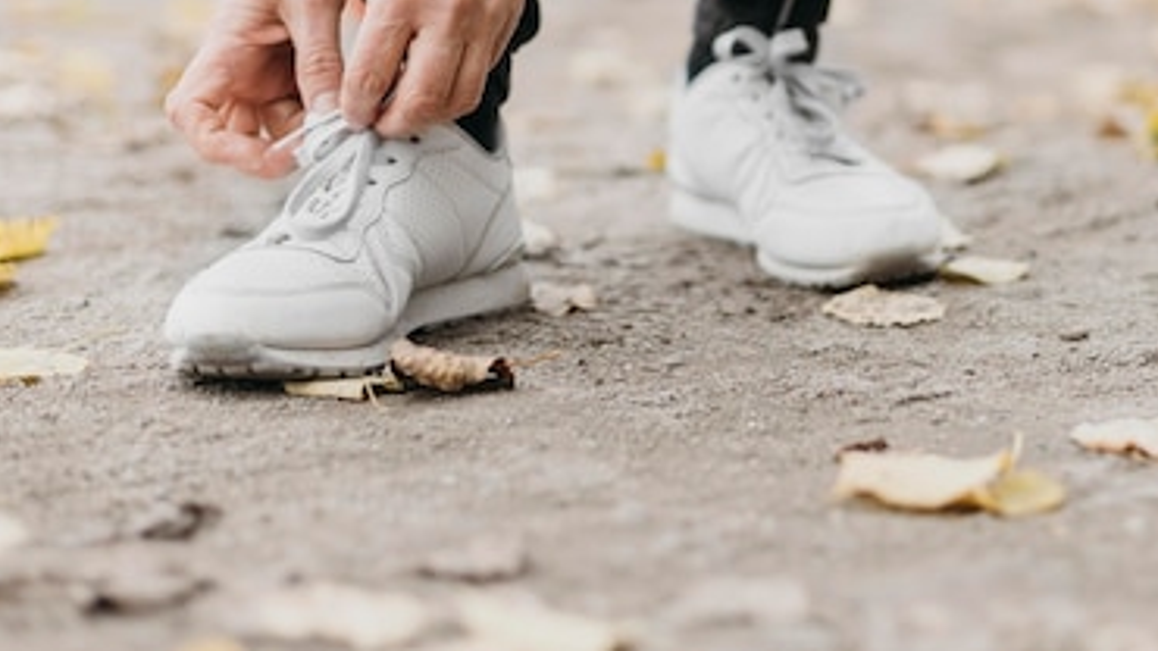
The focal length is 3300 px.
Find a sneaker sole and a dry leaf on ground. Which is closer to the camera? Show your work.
Sneaker sole: pixel (352, 358), depth ≈ 203.2 cm
Dry leaf on ground: pixel (946, 483), depth ≈ 179.6 cm
Depths: 179.6 < 203.2
Closer to the camera: dry leaf on ground
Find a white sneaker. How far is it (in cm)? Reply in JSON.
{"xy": [358, 258], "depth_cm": 205.2}
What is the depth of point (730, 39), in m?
2.369
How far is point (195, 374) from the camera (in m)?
2.030
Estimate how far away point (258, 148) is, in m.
2.022
